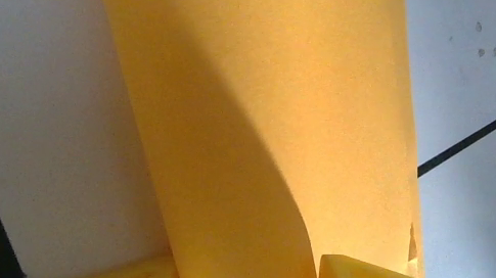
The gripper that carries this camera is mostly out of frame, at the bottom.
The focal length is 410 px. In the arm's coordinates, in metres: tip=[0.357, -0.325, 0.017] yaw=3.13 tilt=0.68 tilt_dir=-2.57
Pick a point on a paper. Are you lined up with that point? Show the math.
Paper: pixel (256, 83)
Where the gripper would land if lowered vertically: (249, 273)
Error right in the image: about 0.000 m
Error up in the image: about 0.044 m
Image right, in the arm's axes = (cos(yaw), sin(yaw)) = (cos(3.13), sin(3.13)) = (-1.000, 0.012)
Image up, in the arm's axes = (-sin(yaw), cos(yaw)) = (-0.012, -1.000)
Move = error right * image right + error up * image up = 0.000 * (-1.000, 0.012) + 0.044 * (-0.012, -1.000) = (-0.001, -0.044) m
Target = tip + move = (0.357, -0.325) + (-0.001, -0.044) = (0.356, -0.369) m
Distance to move = sqrt((-0.001)^2 + (-0.044)^2) = 0.044 m
Lined up (within 0.02 m)? 0.044 >= 0.02, so no
